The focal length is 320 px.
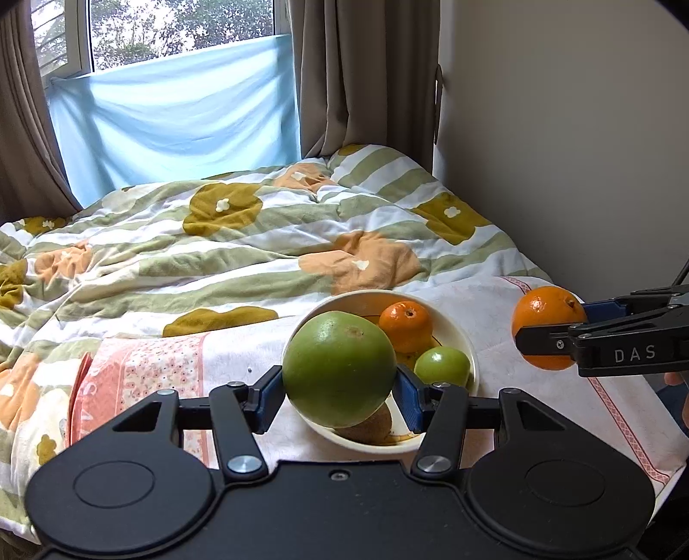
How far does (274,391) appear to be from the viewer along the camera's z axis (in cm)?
11.8

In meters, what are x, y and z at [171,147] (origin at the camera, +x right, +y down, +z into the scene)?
(-0.747, -0.672, 1.173)

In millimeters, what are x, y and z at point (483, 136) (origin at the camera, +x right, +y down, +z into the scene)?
(539, -608, 1005)

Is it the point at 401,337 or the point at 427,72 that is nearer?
the point at 401,337

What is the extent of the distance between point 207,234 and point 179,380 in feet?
1.998

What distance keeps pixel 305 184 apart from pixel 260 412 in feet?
3.398

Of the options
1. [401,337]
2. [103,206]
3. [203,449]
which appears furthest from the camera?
[103,206]

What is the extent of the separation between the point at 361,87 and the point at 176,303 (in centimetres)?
97.1

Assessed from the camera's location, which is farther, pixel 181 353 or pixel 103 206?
pixel 103 206

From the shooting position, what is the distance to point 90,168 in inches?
41.92

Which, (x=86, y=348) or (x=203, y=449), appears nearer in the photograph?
(x=203, y=449)

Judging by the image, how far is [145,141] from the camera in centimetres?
110.7

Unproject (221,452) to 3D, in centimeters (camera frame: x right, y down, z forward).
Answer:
(-2.7, 3.5, 6.4)

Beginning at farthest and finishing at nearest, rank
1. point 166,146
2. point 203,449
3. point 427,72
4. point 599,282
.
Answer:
point 166,146
point 427,72
point 599,282
point 203,449

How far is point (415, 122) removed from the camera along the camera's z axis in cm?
124.3

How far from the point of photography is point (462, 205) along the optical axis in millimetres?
915

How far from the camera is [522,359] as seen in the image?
0.339m

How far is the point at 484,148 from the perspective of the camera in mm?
1028

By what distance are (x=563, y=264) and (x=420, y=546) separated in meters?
1.052

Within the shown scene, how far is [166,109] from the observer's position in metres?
1.059

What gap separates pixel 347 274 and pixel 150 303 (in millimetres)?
474

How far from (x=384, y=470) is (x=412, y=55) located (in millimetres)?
1455

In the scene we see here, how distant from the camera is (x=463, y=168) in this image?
1184 mm
